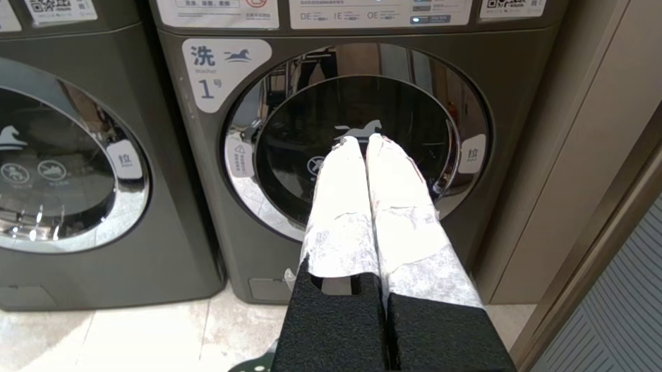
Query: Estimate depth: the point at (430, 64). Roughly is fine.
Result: 0.79 metres.
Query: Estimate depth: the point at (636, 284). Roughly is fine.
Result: 0.53 metres.
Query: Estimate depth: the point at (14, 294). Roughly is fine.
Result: 1.26 metres.
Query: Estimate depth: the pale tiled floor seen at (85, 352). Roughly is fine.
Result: 1.27 metres.
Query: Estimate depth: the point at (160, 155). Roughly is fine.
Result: 0.96 metres.
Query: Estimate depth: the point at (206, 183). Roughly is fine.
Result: 1.01 metres.
